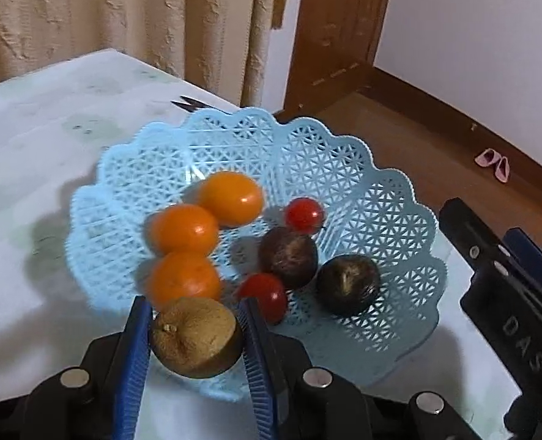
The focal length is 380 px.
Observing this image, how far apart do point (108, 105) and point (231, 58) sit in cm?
60.1

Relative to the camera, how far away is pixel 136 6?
25.48 inches

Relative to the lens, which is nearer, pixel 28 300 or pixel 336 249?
pixel 28 300

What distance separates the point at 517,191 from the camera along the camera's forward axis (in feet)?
6.171

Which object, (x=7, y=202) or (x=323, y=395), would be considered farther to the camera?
(x=7, y=202)

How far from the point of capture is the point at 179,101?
14.92 inches

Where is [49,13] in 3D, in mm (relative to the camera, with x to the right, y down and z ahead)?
(-404, -403, 548)

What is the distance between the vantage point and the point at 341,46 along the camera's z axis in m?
1.739

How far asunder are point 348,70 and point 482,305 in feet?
6.783

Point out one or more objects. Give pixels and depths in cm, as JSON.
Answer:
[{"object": "brown fruit", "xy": [197, 340], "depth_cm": 10.0}]

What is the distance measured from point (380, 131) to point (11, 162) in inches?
76.75

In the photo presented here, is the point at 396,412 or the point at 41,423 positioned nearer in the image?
the point at 41,423

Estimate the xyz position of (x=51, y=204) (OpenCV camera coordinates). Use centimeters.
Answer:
(-16.2, -1.1, 24.7)

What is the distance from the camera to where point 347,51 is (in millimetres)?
1827

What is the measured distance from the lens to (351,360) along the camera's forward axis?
176 millimetres

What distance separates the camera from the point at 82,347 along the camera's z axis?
0.180m

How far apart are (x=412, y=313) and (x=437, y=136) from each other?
219.0cm

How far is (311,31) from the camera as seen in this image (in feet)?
4.723
